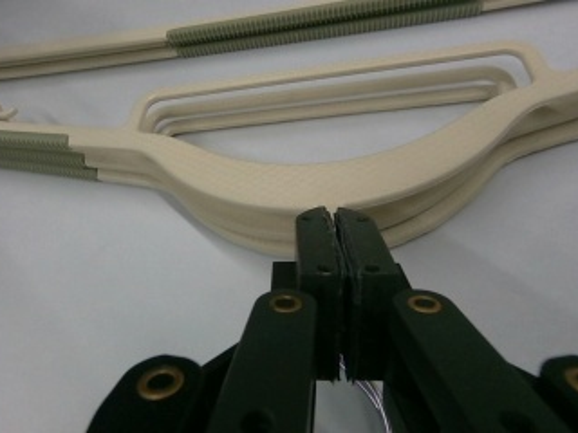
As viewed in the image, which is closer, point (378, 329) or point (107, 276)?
point (378, 329)

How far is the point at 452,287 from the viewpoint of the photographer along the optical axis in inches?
4.90

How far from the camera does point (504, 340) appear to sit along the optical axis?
0.115 meters

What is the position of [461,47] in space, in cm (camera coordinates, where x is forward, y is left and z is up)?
(16.5, -7.3, 7.2)

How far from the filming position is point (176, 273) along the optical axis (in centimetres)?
14.6

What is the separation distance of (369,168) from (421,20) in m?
0.117

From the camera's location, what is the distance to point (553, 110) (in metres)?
0.134

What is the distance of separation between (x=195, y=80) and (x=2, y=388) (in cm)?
14.9

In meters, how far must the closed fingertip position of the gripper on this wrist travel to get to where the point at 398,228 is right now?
0.029

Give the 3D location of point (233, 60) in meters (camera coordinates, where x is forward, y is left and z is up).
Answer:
(0.195, 0.027, 0.078)

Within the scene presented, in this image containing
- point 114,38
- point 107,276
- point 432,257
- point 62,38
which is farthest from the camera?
point 62,38

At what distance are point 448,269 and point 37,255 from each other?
15.9 cm

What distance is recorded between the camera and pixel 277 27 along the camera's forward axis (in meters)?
0.191

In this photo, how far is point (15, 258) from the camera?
0.162 meters

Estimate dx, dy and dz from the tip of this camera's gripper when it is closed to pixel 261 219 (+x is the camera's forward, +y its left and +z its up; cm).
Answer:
(0.3, 1.9, 0.6)

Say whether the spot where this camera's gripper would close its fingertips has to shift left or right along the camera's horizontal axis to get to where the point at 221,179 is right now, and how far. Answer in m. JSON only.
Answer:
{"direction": "left", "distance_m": 0.031}

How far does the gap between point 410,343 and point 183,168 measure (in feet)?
0.287

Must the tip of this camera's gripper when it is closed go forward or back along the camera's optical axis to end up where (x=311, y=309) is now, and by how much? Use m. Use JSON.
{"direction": "back", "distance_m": 0.046}

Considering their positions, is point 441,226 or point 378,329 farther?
point 441,226

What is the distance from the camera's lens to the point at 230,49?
19.8 cm

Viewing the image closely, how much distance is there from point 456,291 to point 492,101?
5.9 centimetres

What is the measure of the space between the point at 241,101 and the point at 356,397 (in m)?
0.127

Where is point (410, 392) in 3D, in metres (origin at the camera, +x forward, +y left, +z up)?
(0.065, -0.020, -0.029)

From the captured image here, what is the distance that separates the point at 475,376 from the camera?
2.01 inches

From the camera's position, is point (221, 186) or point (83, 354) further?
point (83, 354)

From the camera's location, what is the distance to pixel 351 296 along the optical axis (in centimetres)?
7.5

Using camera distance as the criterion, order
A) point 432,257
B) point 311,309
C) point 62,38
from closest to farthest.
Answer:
point 311,309 → point 432,257 → point 62,38
